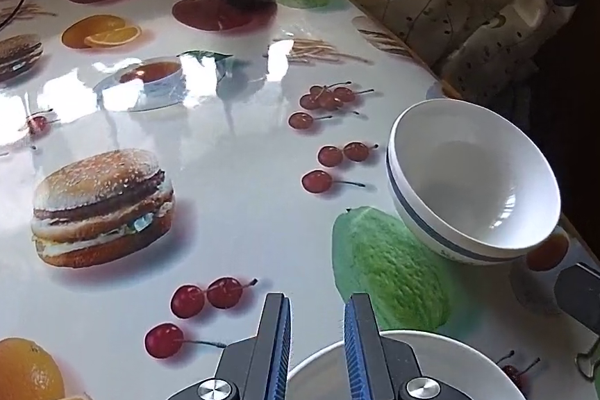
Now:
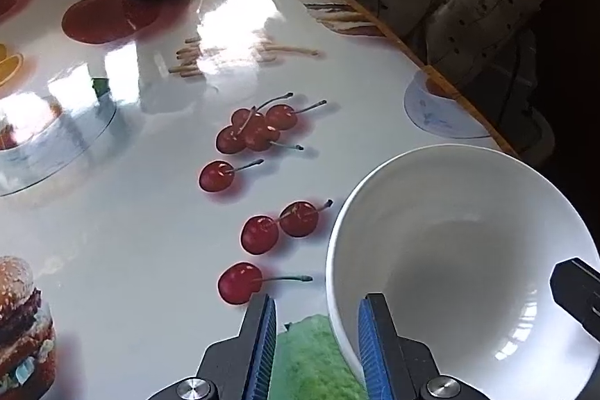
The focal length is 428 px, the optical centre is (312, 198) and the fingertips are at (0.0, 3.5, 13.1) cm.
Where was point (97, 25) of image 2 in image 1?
[203, 18]
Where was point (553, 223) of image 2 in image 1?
[527, 162]
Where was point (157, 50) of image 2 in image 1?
[251, 42]
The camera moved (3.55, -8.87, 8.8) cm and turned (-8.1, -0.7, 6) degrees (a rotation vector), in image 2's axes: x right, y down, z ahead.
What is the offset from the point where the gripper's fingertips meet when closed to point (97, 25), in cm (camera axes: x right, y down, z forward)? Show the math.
In image 1: (203, 18)
Lens distortion: too large to triangulate
Depth ≈ 26.7 cm
Right of the camera ≈ -15.9 cm
Down from the camera ≈ -12.8 cm
From the fingertips = (right, down, depth) − fingertips = (-15.9, -12.8, 26.7) − (0.0, 3.5, 13.1) = (-15.9, -16.3, 13.6) cm
Between the fingers? no
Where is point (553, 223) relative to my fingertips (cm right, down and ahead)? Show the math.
In image 1: (527, 162)
Lens distortion: too large to triangulate
Depth ≈ 14.8 cm
Right of the camera ≈ 9.4 cm
Down from the camera ≈ 1.0 cm
From the fingertips = (right, down, depth) − fingertips = (9.4, 1.0, 14.8) − (0.0, 3.5, 13.1) = (9.4, -2.5, 1.7) cm
Between the fingers? no
